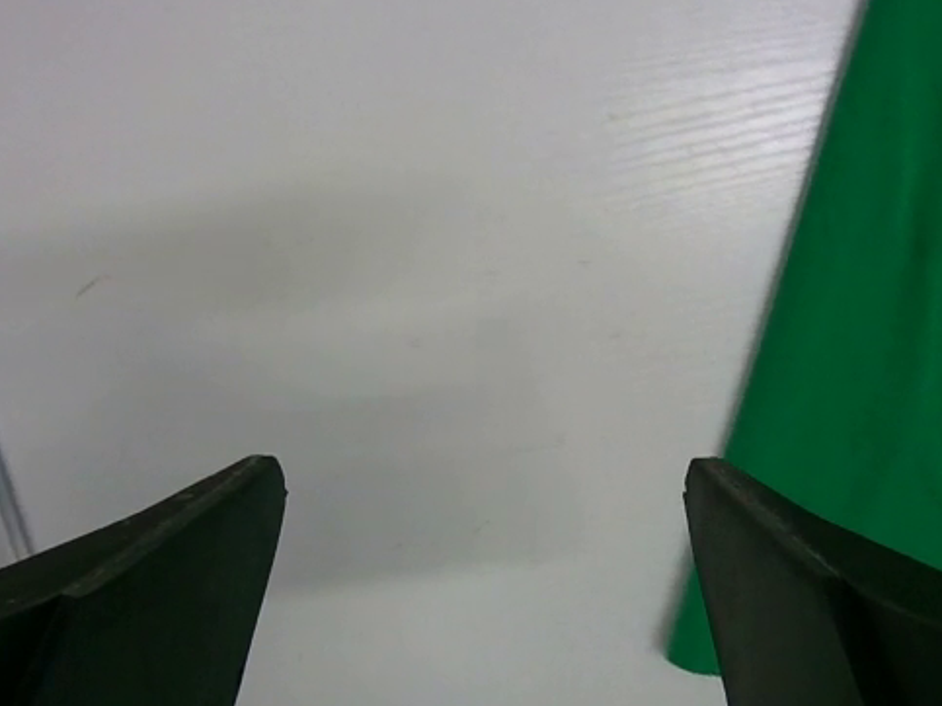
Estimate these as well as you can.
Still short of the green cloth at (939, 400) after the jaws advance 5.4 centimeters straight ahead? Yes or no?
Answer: Yes.
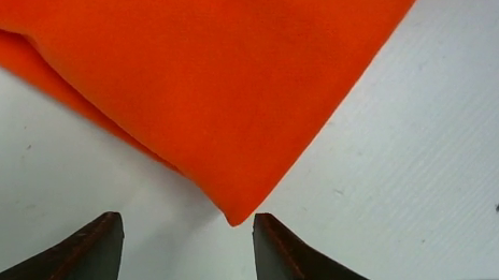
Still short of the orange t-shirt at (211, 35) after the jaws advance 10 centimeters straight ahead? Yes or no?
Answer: No.
